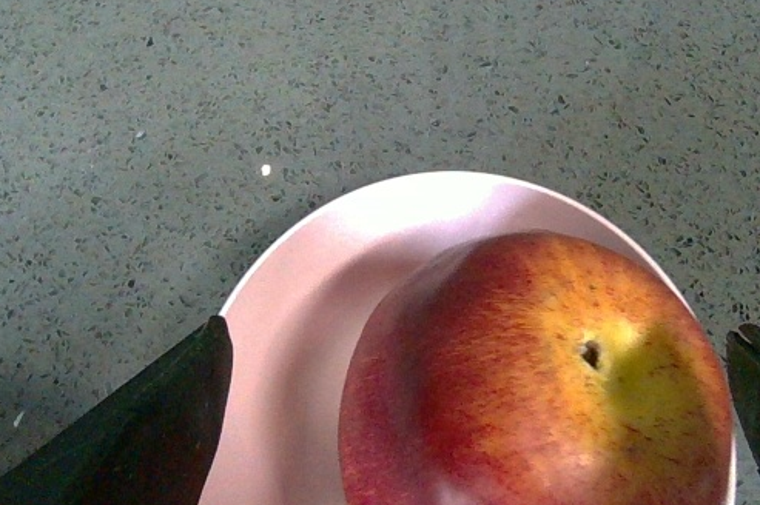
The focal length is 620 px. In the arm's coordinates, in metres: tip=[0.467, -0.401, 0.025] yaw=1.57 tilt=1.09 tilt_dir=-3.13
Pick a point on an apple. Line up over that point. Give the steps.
Apple: pixel (535, 411)
Going straight down, the gripper lands at: (470, 343)
Gap right in the image ≈ 0.010 m
Gap up in the image ≈ -0.011 m
Image right, in the arm's axes = (cos(yaw), sin(yaw)) = (cos(1.57), sin(1.57)) = (0.001, 1.000)
Image up, in the arm's axes = (-sin(yaw), cos(yaw)) = (-1.000, 0.001)
Move = gap right × image right + gap up × image up = 0.010 × (0.001, 1.000) + (-0.011) × (-1.000, 0.001) = (0.011, 0.010) m
Goal = tip + move = (0.467, -0.401) + (0.011, 0.010) = (0.478, -0.391) m
Length of the move = √(0.011² + 0.010²) = 0.015 m
Lined up already (within 0.02 m)? 0.015 < 0.02, so yes
